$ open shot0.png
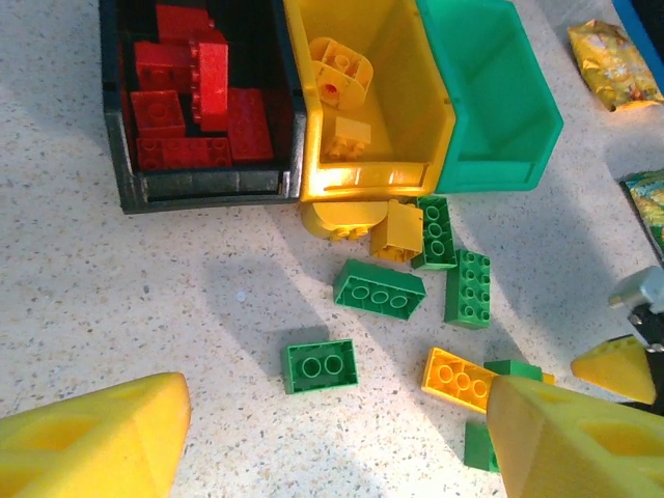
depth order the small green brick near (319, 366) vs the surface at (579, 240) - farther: The surface at (579, 240).
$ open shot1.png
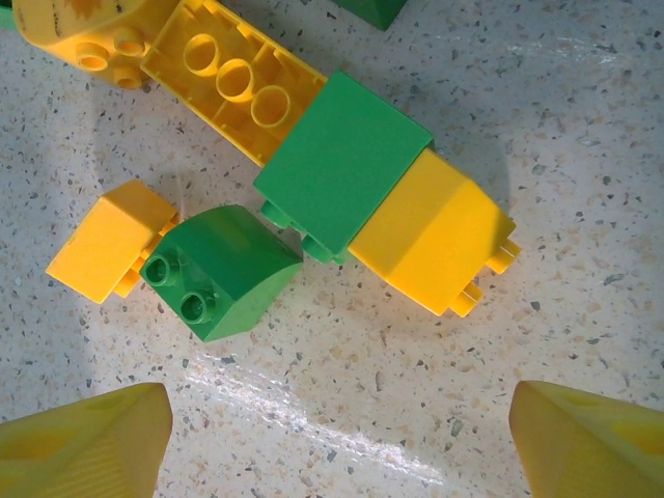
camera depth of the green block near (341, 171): 10 centimeters.
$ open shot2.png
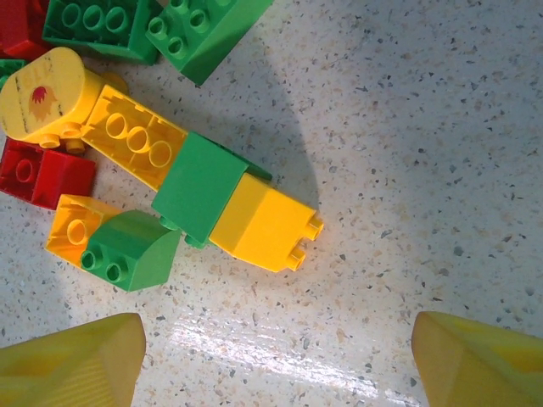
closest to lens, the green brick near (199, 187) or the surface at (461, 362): The surface at (461, 362).
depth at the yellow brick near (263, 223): 13 centimeters.
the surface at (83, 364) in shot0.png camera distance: 25 centimeters.
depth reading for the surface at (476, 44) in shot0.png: 42 centimeters.
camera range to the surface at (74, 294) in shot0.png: 26 centimeters.
